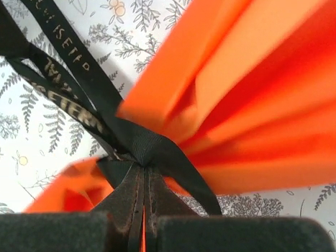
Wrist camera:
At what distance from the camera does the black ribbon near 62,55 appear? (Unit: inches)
9.7
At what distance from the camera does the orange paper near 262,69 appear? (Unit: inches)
6.3
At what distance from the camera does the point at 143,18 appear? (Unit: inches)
9.9
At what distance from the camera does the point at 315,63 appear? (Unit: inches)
6.5
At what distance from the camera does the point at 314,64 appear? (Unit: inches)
6.5
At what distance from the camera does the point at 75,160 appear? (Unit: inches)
9.5
